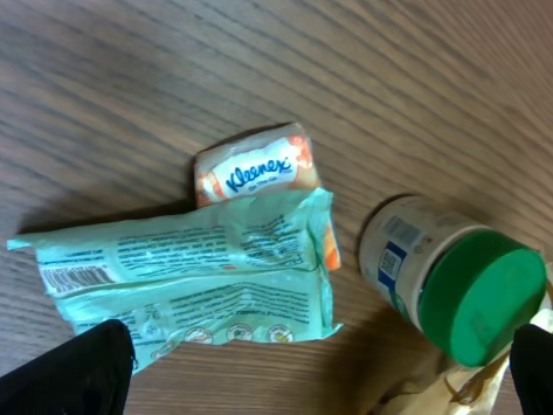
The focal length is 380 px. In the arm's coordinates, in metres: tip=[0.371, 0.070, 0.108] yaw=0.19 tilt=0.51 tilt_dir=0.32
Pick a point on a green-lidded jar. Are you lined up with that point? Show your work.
Green-lidded jar: pixel (458, 276)
Spot straight below the gripper: (249, 238)
Offset right in the picture ≈ 0.086 m
Offset up in the picture ≈ -0.026 m
Picture right, in the arm's axes = (cos(yaw), sin(yaw)) = (cos(0.19), sin(0.19)) = (0.982, 0.189)
Picture up, in the arm's axes = (-sin(yaw), cos(yaw)) = (-0.189, 0.982)
Move = offset right × picture right + offset up × picture up = 0.086 × (0.982, 0.189) + (-0.026) × (-0.189, 0.982) = (0.089, -0.009) m
New position = tip + move = (0.371, 0.070) + (0.089, -0.009) = (0.460, 0.061) m
Distance to move = √(0.089² + (-0.009)²) = 0.089 m
Lined up (within 0.02 m)? 0.089 ≥ 0.02, so no
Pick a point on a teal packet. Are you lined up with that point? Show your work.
Teal packet: pixel (209, 275)
Spot straight below the gripper: (249, 238)
Offset right in the picture ≈ -0.015 m
Offset up in the picture ≈ -0.016 m
Picture right, in the arm's axes = (cos(yaw), sin(yaw)) = (cos(0.19), sin(0.19)) = (0.982, 0.189)
Picture up, in the arm's axes = (-sin(yaw), cos(yaw)) = (-0.189, 0.982)
Move = offset right × picture right + offset up × picture up = -0.015 × (0.982, 0.189) + (-0.016) × (-0.189, 0.982) = (-0.012, -0.019) m
New position = tip + move = (0.371, 0.070) + (-0.012, -0.019) = (0.359, 0.051) m
Distance to move = √((-0.012)² + (-0.019)²) = 0.022 m
Lined up (within 0.02 m)? 0.022 ≥ 0.02, so no
